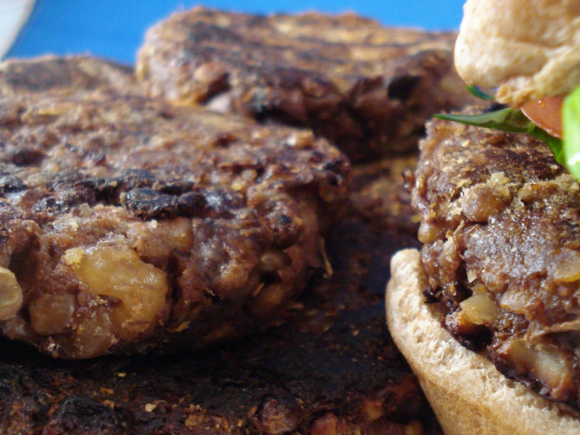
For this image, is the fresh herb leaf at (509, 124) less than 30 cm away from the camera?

Yep.

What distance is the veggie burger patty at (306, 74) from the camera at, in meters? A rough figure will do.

I'd estimate 0.25 m.

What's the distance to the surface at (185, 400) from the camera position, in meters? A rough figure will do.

Maybe 0.17 m.

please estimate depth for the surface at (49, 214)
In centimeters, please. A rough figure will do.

It's roughly 17 cm from the lens.

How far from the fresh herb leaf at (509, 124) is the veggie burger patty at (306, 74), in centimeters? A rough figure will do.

I get 9 cm.

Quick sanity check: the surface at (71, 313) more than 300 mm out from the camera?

Nope.

